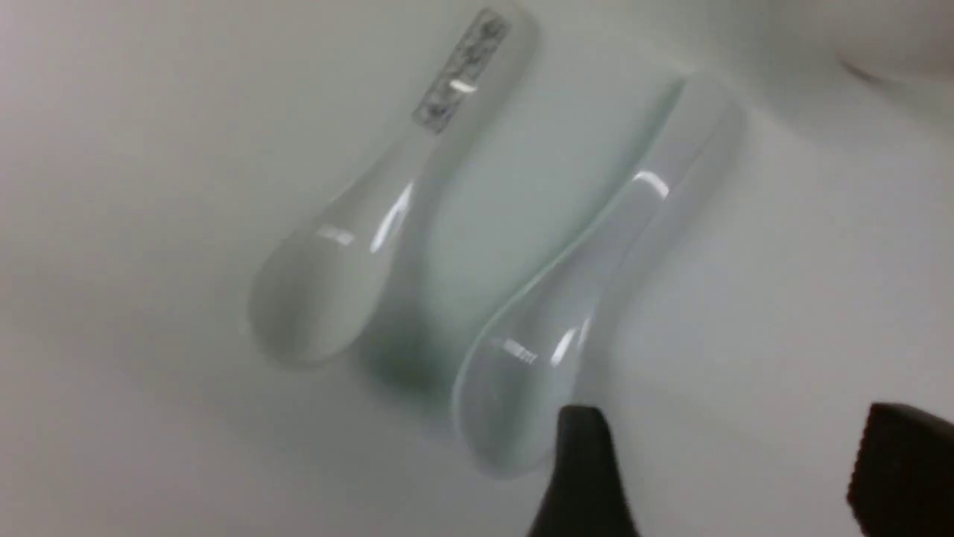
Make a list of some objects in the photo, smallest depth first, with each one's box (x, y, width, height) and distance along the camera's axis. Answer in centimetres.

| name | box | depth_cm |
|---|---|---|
| white ceramic spoon | [248, 0, 287, 365] | 23.0 |
| white ceramic spoon | [452, 75, 282, 401] | 24.1 |

